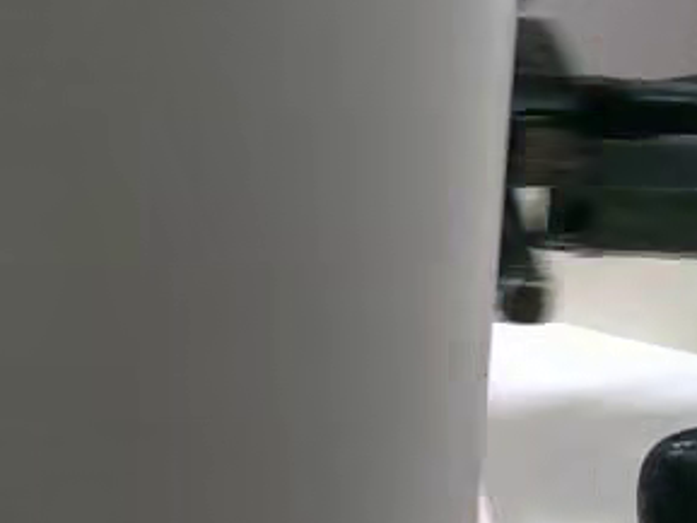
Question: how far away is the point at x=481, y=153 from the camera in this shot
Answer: Its depth is about 0.062 m.

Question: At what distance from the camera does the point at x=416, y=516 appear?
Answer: That's 0.062 m.

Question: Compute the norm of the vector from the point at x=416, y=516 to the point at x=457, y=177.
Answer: ~0.022 m

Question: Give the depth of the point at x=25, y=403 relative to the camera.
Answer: About 0.053 m from the camera.

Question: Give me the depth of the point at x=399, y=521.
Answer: 0.061 m from the camera.

